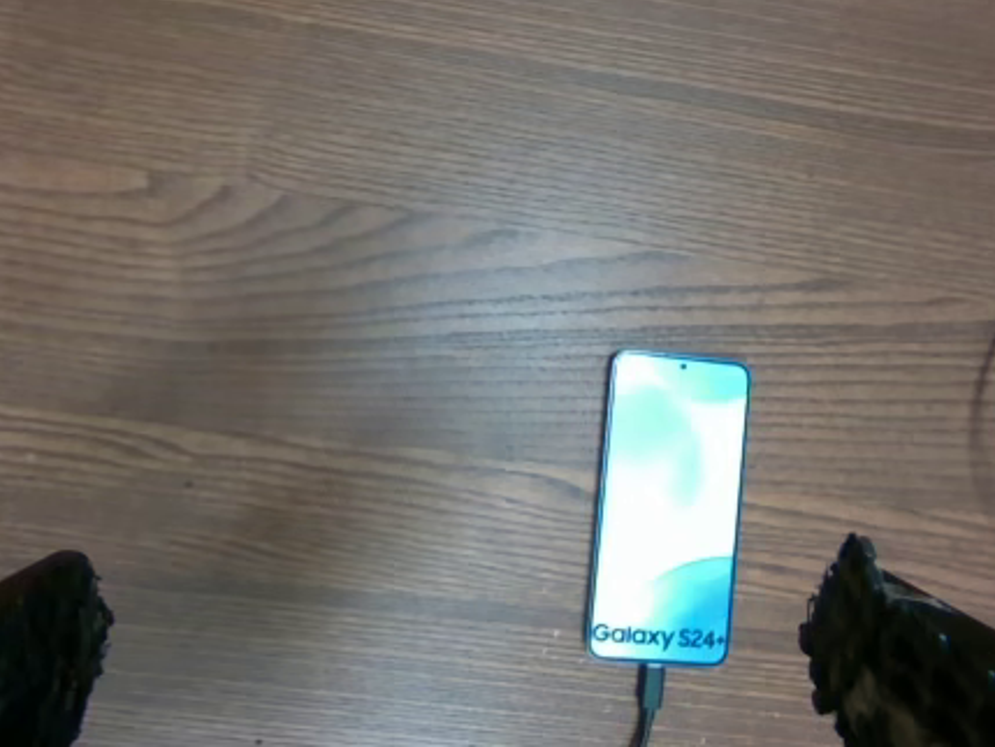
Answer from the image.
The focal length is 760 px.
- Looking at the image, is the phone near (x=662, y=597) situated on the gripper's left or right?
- right
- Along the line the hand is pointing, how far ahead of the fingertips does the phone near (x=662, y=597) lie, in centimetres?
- 21.6 centimetres
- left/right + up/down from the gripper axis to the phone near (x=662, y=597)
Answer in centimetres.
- 9.9 centimetres to the right, 22.1 centimetres down
